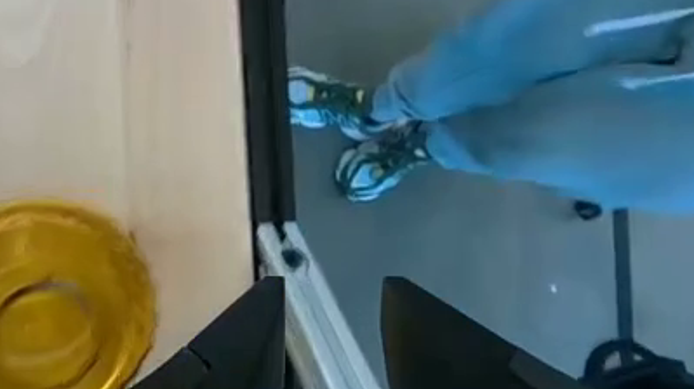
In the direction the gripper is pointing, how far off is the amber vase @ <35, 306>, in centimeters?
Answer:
Something like 2cm.
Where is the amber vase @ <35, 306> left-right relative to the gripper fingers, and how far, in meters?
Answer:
My estimate is 0.07m left.
